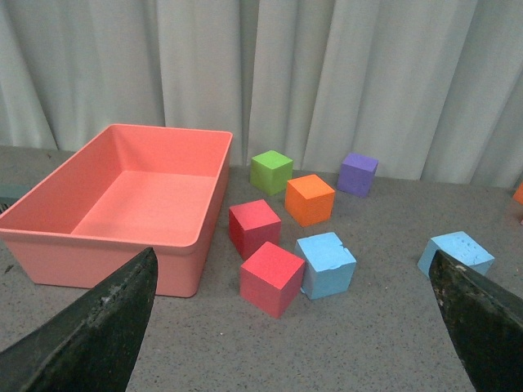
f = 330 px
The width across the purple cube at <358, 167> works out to 6.5 centimetres.
